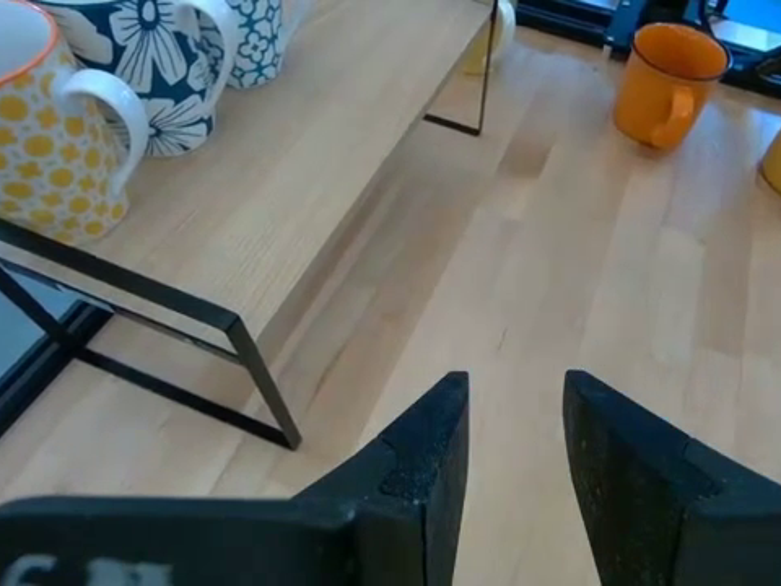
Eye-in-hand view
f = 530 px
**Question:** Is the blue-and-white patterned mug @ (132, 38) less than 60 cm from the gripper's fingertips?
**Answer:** yes

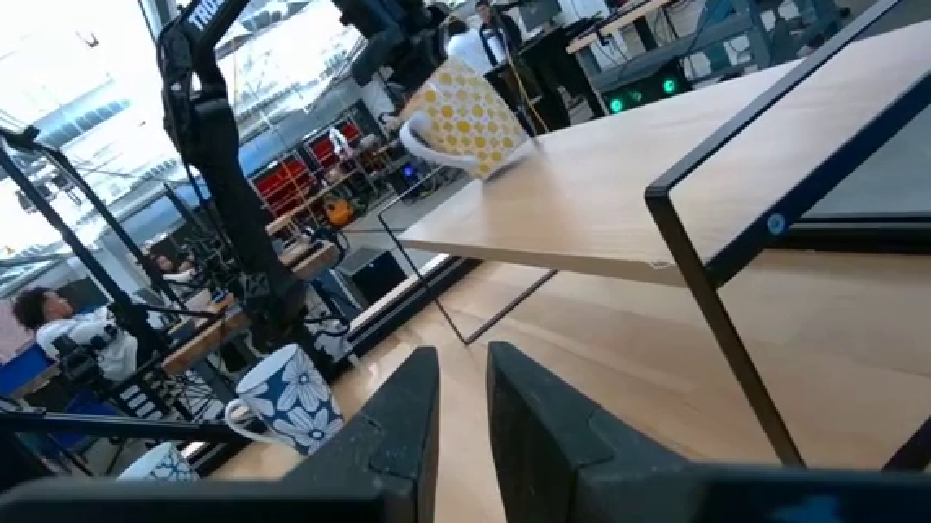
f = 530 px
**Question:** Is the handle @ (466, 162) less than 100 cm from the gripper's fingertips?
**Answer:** yes

